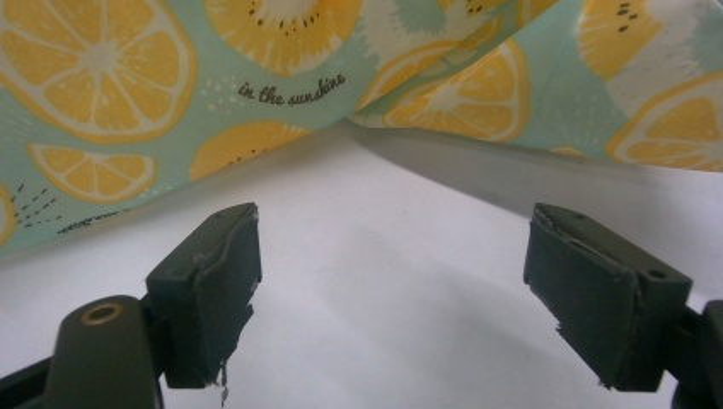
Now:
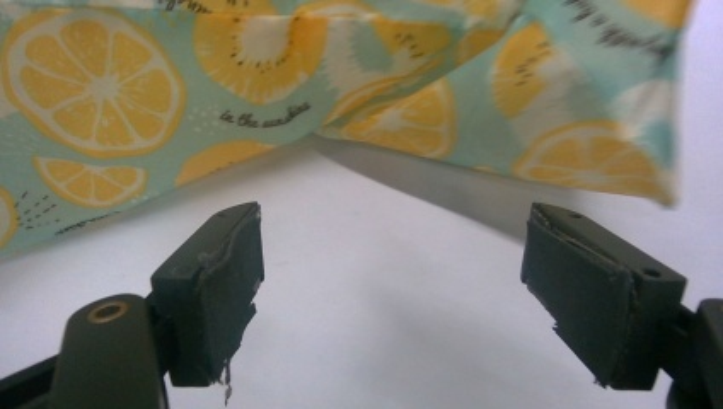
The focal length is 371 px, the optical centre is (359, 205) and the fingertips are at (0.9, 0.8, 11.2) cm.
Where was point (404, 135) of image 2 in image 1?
[463, 115]
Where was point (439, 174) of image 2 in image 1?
[498, 164]
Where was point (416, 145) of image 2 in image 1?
[479, 126]
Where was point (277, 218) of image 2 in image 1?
[309, 219]
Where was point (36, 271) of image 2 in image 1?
[41, 277]
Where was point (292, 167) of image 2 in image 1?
[323, 159]
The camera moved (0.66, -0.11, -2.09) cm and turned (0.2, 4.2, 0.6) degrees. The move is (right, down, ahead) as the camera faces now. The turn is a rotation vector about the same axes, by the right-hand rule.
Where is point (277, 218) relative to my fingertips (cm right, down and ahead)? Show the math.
Same point in image 1: (309, 219)
Lens distortion: small
Corrected for the turn = (309, 219) rotated by (-0.2, -4.2, -0.6) degrees = (281, 221)
Shift in x = 281 - 277 = 4 px, too small to triangulate
Depth by eye ≈ 17.7 cm
Right of the camera = (x - centre x) · depth / focal length = (277 - 359) · 17.7 / 371 = -3.9 cm
Down from the camera = (y - centre y) · depth / focal length = (218 - 205) · 17.7 / 371 = 0.6 cm
From the fingertips = (right, down, depth) - fingertips = (-3.9, 0.6, 17.7) - (0.9, 0.8, 11.2) = (-4.8, -0.2, 6.5) cm
Between the fingers? no
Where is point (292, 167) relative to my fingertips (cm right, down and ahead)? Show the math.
Same point in image 1: (323, 159)
Lens distortion: small
Corrected for the turn = (323, 159) rotated by (-0.2, -4.2, -0.6) degrees = (295, 160)
Shift in y = 160 - 167 = -7 px, too small to triangulate
Depth by eye ≈ 19.3 cm
Right of the camera = (x - centre x) · depth / focal length = (292 - 359) · 19.3 / 371 = -3.5 cm
Down from the camera = (y - centre y) · depth / focal length = (167 - 205) · 19.3 / 371 = -2.0 cm
From the fingertips = (right, down, depth) - fingertips = (-3.5, -2.0, 19.3) - (0.9, 0.8, 11.2) = (-4.4, -2.8, 8.1) cm
Between the fingers? no
